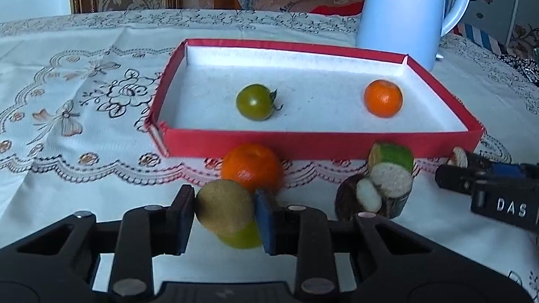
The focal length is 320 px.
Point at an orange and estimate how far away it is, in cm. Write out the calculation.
Position in the image: (252, 167)
Opposite edges: (221, 165), (283, 169)
Size in the image = sqrt((283 - 221)^2 + (169 - 165)^2) = 62 px
True size ≈ 4.3 cm
Depth = focal length * true size / size in the image = 320 * 4.3 / 62 = 22.2 cm
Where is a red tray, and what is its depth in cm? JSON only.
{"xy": [314, 143], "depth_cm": 24.8}
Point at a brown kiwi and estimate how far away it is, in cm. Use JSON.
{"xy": [222, 212], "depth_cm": 14.0}
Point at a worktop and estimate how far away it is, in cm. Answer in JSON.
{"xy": [13, 131], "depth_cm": 27.7}
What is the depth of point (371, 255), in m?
0.069
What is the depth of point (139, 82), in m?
0.375
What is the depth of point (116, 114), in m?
0.312
